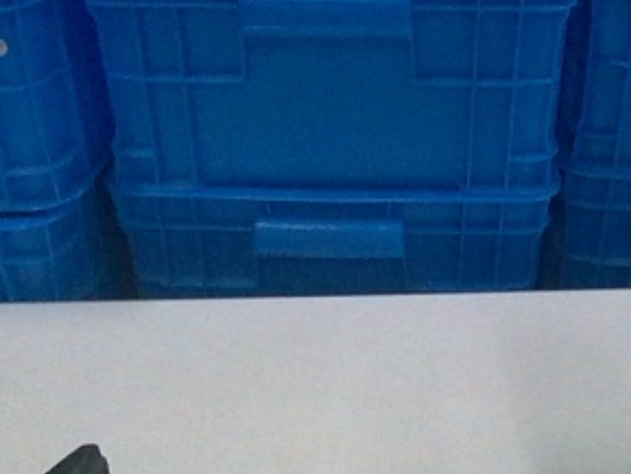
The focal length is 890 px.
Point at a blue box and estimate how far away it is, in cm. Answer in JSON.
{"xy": [385, 66], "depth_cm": 56.5}
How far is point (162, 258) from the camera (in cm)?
64.5
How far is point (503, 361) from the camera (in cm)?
53.1
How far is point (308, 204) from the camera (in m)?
0.616
